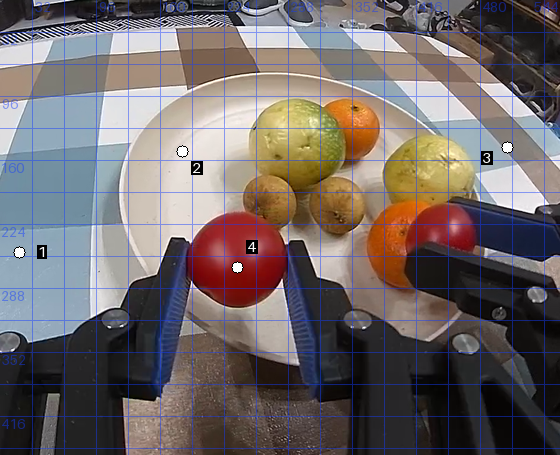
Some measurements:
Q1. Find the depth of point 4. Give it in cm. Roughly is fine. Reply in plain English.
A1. Point 4 sits about 11 centimetres away.

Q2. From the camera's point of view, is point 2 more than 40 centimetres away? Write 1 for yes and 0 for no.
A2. 0

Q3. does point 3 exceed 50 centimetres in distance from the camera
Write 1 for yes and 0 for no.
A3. 0

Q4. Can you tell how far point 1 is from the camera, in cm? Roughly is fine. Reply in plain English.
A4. Point 1 sits about 15 centimetres away.

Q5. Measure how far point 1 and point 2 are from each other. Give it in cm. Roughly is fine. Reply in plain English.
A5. About 11 centimetres, straight-line.

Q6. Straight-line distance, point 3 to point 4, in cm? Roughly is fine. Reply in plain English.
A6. It comes to 30 centimetres.

